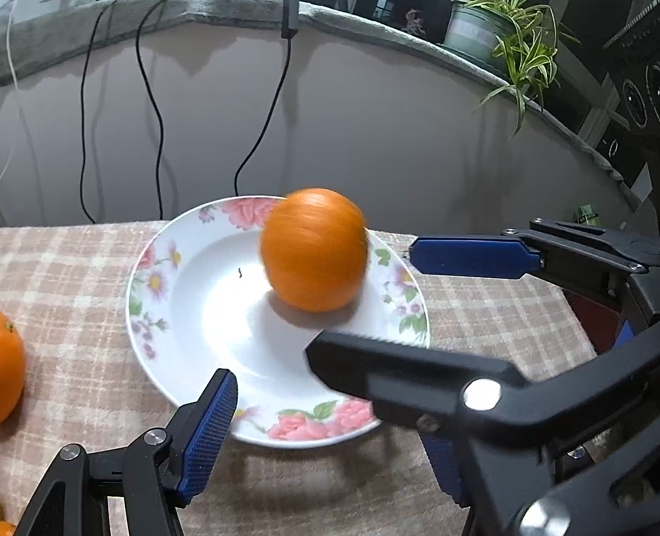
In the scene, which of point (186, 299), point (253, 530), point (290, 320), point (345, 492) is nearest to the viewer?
point (253, 530)

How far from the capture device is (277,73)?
1.038ft

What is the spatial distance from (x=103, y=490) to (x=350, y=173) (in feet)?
1.471

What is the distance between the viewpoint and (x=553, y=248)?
3.96 inches

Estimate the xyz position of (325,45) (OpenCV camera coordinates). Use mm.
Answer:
(-4, -261, 301)

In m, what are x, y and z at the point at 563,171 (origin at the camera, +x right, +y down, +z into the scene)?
(0.491, -0.215, 0.508)

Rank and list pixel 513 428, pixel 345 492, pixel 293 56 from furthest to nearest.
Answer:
pixel 293 56, pixel 345 492, pixel 513 428

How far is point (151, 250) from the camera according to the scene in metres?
0.165

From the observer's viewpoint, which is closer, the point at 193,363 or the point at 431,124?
the point at 193,363

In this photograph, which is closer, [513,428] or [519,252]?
[513,428]

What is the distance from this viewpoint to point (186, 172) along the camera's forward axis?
37.9 centimetres

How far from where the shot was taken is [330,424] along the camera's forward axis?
5.03 inches

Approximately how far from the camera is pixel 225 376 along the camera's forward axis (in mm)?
105

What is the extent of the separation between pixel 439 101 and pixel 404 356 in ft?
1.411

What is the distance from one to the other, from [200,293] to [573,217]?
2.756ft

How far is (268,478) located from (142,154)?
39.5cm

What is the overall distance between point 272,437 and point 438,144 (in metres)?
0.452

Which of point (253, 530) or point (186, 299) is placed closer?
point (253, 530)

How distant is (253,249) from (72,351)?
0.142 metres

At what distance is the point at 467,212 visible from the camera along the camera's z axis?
21.69 inches

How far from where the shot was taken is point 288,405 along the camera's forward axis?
0.139 m

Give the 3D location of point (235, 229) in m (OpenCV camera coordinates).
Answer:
(-0.066, -0.028, 0.213)

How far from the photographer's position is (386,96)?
0.365 meters
